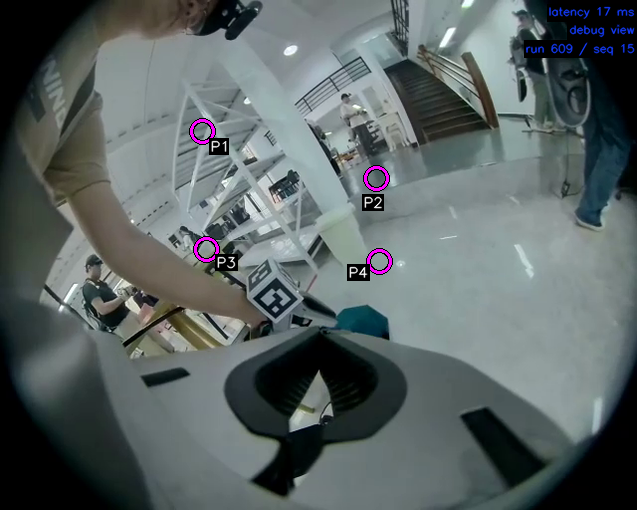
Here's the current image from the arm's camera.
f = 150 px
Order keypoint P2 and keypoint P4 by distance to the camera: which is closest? keypoint P4
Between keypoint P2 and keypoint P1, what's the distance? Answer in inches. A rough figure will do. 82 inches
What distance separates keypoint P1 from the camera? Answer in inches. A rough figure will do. 46 inches
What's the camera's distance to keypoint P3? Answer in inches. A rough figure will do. 46 inches
